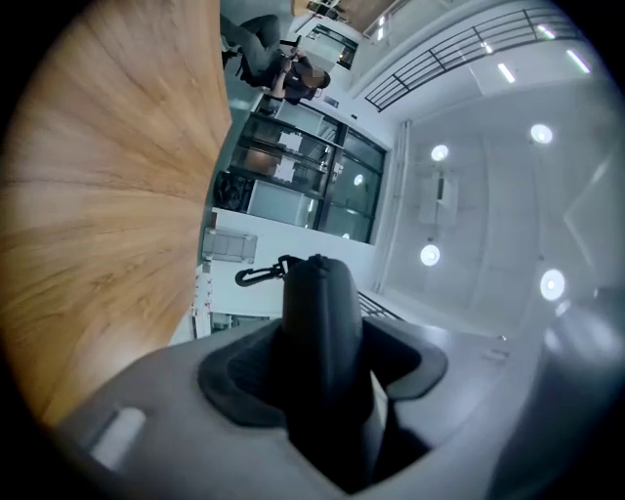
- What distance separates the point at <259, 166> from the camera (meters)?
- 3.017m
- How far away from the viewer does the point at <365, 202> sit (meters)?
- 4.333m
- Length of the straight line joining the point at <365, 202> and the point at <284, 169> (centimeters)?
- 257.1cm
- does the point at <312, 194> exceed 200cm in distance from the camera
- yes
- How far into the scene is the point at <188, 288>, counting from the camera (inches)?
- 21.5in
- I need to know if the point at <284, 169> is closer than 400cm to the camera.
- yes
